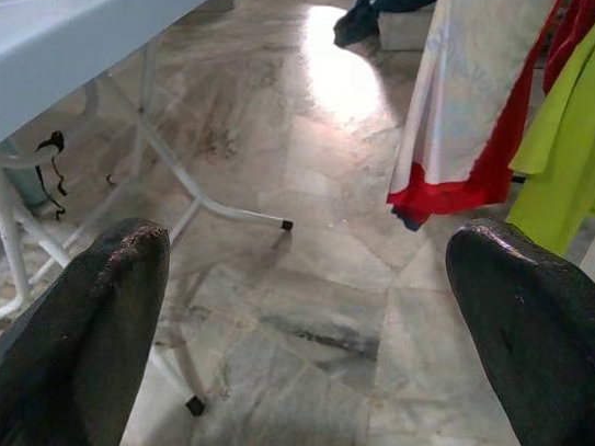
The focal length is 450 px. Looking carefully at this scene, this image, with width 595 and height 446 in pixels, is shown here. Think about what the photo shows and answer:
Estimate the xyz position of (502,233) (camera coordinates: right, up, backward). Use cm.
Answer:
(4.0, -0.2, -8.9)

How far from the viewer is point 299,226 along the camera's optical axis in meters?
1.129

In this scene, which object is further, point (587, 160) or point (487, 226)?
point (587, 160)

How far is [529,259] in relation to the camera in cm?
7.7

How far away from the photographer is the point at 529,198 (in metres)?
0.659

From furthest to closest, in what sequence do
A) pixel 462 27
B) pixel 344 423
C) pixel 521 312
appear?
pixel 344 423 → pixel 462 27 → pixel 521 312

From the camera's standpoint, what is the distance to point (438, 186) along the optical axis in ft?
2.210

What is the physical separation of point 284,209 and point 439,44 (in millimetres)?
712

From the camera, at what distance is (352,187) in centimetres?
123.0

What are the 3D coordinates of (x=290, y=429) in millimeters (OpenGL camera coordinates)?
(-12, -370, -801)

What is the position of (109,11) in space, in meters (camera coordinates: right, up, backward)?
(-0.140, 0.157, -0.321)

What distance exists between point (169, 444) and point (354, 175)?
0.814 m

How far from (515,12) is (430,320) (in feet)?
1.946

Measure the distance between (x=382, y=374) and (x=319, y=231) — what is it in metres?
0.386

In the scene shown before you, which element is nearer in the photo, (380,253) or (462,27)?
(462,27)

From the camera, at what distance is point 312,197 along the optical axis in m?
1.207

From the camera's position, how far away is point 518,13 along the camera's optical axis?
0.581 metres

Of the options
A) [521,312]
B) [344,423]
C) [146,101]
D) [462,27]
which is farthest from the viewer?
[146,101]

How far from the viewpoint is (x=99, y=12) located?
0.317 m

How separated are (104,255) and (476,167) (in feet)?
2.403

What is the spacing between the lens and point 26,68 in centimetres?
26.3

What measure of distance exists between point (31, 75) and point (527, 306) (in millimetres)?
296

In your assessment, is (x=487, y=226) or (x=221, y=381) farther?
(x=221, y=381)
